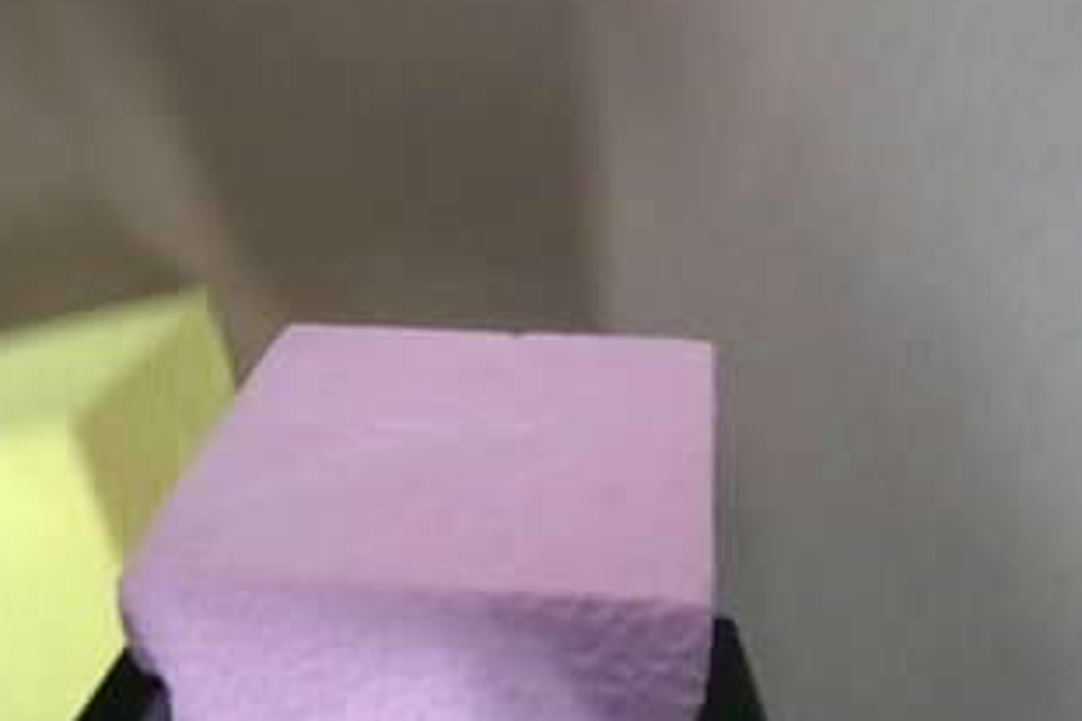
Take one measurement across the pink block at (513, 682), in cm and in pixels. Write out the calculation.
Actual span ≈ 5.3 cm
Endpoints: (169, 682), (702, 682)
Apparent span = 702 − 169 = 533 px
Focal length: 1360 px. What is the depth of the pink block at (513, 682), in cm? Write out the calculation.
Distance from the camera = focal length × actual span ÷ apparent span = 1360 × 5.3 ÷ 533 = 13.5 cm
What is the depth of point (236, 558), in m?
0.134
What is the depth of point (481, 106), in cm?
25.6
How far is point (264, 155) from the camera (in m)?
0.266
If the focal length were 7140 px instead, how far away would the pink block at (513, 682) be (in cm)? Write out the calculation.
Distance from the camera = focal length × actual span ÷ apparent span = 7140 × 5.3 ÷ 533 = 71.0 cm
